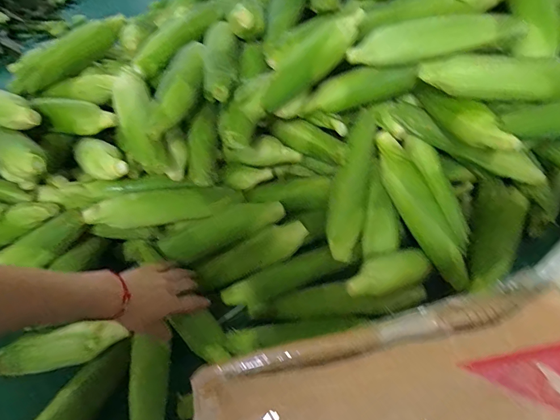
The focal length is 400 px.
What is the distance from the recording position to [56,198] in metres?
0.64

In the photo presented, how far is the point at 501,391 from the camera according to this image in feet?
0.96

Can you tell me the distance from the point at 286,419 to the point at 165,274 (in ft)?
1.09

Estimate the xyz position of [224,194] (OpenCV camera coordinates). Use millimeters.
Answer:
(-90, -25, 654)

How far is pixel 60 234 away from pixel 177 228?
6.78 inches

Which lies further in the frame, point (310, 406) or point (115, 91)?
point (115, 91)

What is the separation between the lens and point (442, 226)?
0.60 m

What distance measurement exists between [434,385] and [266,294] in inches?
14.64

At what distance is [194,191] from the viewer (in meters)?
0.64

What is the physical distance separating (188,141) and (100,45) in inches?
11.37

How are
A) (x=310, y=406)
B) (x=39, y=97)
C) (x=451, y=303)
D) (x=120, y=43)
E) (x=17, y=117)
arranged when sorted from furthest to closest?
(x=120, y=43)
(x=39, y=97)
(x=17, y=117)
(x=451, y=303)
(x=310, y=406)

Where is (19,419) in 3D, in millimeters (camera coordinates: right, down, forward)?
(-390, 314, 602)

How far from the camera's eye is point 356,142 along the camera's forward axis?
63.5 cm

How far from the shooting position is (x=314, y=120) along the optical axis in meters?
0.66

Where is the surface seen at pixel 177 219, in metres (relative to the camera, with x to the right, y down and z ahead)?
(-0.165, 0.016, 0.647)

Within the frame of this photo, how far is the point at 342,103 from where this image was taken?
616 millimetres

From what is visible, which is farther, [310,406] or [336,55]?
[336,55]

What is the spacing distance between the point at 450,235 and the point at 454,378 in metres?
0.33

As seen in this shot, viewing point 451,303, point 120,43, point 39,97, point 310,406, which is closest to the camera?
point 310,406

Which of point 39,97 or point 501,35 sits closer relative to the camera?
point 501,35

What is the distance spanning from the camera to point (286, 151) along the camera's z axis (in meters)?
0.69

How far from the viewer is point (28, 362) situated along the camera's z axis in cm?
57.3

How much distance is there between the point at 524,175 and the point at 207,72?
1.673 ft
